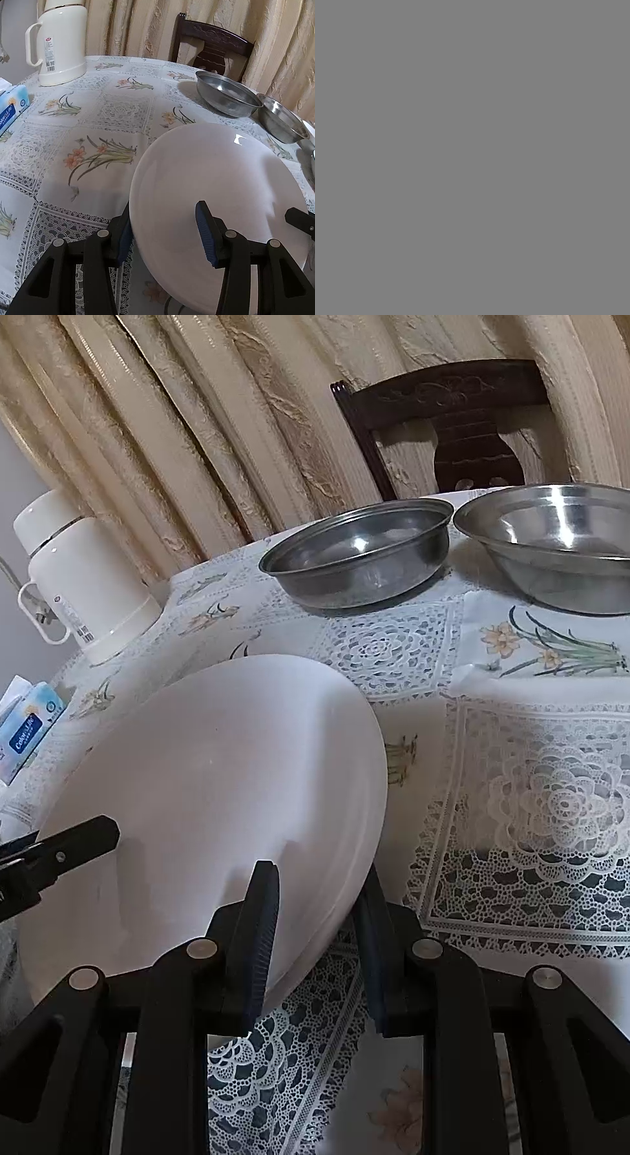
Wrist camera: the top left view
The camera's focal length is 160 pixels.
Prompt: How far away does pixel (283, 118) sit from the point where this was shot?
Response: Roughly 0.294 m

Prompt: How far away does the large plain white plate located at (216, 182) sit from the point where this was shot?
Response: Roughly 0.155 m

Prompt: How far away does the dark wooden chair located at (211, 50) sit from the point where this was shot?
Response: Roughly 0.575 m

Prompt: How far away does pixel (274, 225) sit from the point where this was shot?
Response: Roughly 0.126 m

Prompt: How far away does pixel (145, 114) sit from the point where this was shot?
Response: Roughly 0.221 m

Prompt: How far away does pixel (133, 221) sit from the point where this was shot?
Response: Roughly 0.090 m

